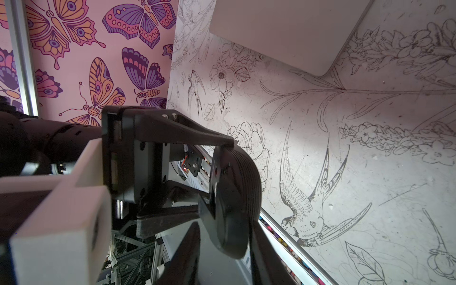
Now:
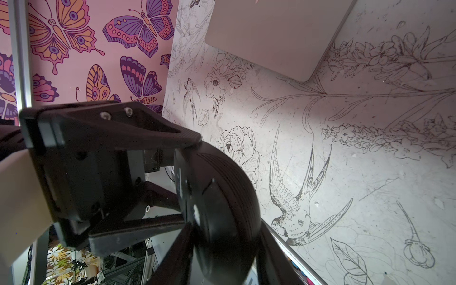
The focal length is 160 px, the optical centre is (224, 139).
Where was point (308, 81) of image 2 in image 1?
[324, 76]
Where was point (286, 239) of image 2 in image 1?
[296, 239]
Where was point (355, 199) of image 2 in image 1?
[374, 204]
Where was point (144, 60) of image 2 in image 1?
[146, 52]
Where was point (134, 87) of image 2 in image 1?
[137, 79]
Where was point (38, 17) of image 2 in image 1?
[36, 9]
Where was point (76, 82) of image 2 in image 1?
[78, 77]
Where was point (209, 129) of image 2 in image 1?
[215, 124]
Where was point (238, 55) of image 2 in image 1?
[246, 46]
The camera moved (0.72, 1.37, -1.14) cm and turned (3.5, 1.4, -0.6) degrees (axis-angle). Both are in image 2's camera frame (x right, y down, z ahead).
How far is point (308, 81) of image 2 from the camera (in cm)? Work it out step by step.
In image 1: (324, 76)
Lens distortion: small
Corrected for the turn = (324, 76) rotated by (-3.5, -1.4, 0.6) degrees = (317, 89)
Parallax in x = 317 - 308 = 9 px, too small to triangulate
Depth by eye ≈ 23.0 cm
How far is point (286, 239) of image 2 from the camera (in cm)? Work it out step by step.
In image 1: (296, 239)
Lens distortion: small, but non-square pixels can throw off triangulation
Depth by eye ≈ 25.2 cm
